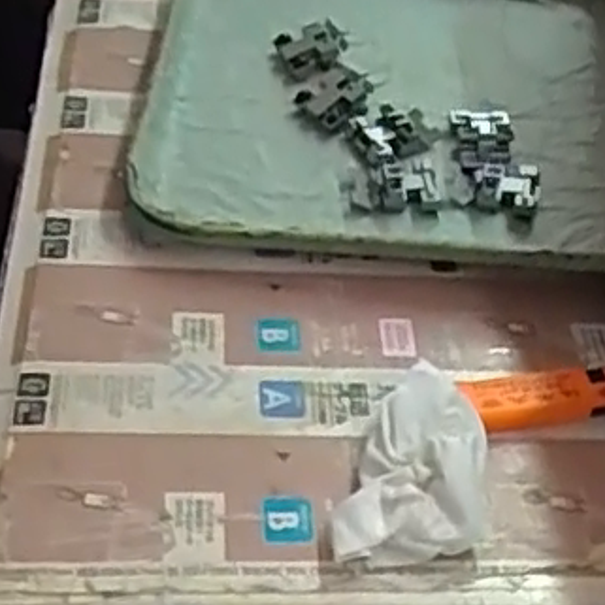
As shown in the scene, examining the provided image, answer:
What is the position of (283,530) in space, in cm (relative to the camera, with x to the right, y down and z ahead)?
(-0.7, 9.1, 42.3)

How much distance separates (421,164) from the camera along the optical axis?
1.798 feet

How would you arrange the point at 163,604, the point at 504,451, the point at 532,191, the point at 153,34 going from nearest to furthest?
the point at 163,604
the point at 504,451
the point at 532,191
the point at 153,34

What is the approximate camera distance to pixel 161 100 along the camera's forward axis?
0.571m

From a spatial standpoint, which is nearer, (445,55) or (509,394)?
(509,394)

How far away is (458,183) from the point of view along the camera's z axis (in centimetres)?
54.3

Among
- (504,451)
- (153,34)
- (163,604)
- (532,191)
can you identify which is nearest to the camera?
(163,604)

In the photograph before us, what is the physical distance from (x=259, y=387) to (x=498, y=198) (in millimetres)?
163

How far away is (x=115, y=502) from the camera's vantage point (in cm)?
42.3

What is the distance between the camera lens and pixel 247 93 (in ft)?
1.938

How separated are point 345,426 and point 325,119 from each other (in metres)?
0.192

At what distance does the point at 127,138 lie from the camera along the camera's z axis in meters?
0.562

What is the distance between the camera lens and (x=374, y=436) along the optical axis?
44.6 cm

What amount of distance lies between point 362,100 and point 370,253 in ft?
0.354

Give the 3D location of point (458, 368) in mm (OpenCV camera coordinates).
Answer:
(73, 31, 495)

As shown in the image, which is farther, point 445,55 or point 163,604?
point 445,55

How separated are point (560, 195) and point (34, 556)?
313 mm

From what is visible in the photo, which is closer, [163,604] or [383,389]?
[163,604]

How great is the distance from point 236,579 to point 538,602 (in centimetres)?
11.8

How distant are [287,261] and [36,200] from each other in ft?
0.425

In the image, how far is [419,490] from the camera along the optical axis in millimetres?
419

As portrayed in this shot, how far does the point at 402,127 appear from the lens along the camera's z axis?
563 millimetres

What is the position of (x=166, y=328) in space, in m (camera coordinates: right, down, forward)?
(-0.062, 0.012, 0.485)
